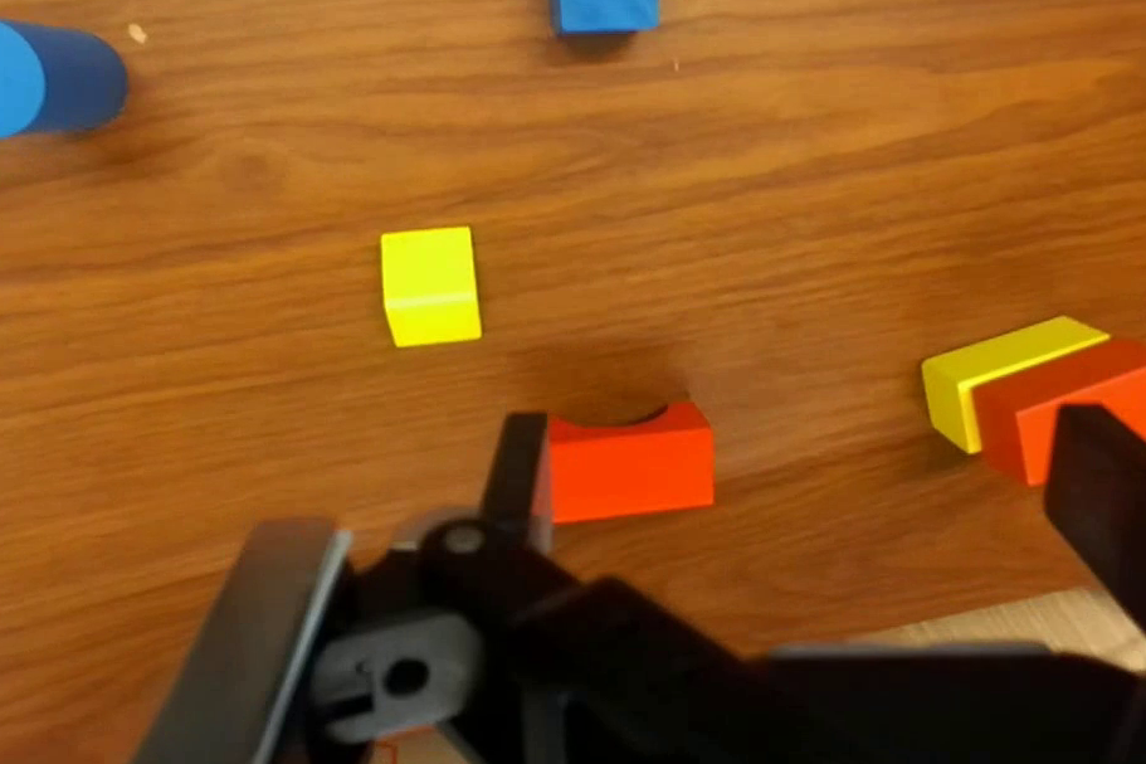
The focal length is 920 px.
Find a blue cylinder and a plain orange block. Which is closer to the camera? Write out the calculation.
Blue cylinder: at (8, 78), depth: about 22.4 cm
Plain orange block: at (633, 468), depth: about 31.9 cm
Depths: 22.4 < 31.9
Closer: blue cylinder
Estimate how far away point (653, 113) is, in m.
0.317
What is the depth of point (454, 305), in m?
0.301
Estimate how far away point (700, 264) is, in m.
0.335
